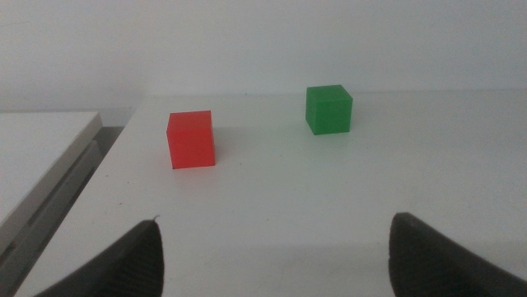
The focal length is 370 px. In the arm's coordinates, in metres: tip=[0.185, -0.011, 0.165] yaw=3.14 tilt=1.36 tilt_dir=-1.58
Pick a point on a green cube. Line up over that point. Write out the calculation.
Green cube: at (328, 98)
Where the gripper would land: below the picture
Offset right in the picture ≈ 0.088 m
Offset up in the picture ≈ 0.373 m
Picture right, in the arm's axes = (cos(yaw), sin(yaw)) = (cos(3.14), sin(3.14)) = (-1.000, 0.002)
Picture up, in the arm's axes = (-sin(yaw), cos(yaw)) = (-0.002, -1.000)
Move = offset right × picture right + offset up × picture up = 0.088 × (-1.000, 0.002) + 0.373 × (-0.002, -1.000) = (-0.089, -0.373) m
New position = tip + move = (0.185, -0.011) + (-0.089, -0.373) = (0.096, -0.384) m
Length of the move = √((-0.089)² + (-0.373)²) = 0.383 m
Lined up before moving (within 0.02 m)? 0.383 ≥ 0.02, so no
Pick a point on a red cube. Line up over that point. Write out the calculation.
Red cube: at (189, 129)
Where the gripper would land: below the picture
Offset right in the picture ≈ -0.084 m
Offset up in the picture ≈ 0.292 m
Picture right, in the arm's axes = (cos(yaw), sin(yaw)) = (cos(3.14), sin(3.14)) = (-1.000, 0.002)
Picture up, in the arm's axes = (-sin(yaw), cos(yaw)) = (-0.002, -1.000)
Move = offset right × picture right + offset up × picture up = -0.084 × (-1.000, 0.002) + 0.292 × (-0.002, -1.000) = (0.083, -0.292) m
New position = tip + move = (0.185, -0.011) + (0.083, -0.292) = (0.268, -0.303) m
Length of the move = √(0.083² + (-0.292)²) = 0.304 m
Lined up before moving (within 0.02 m)? 0.304 ≥ 0.02, so no
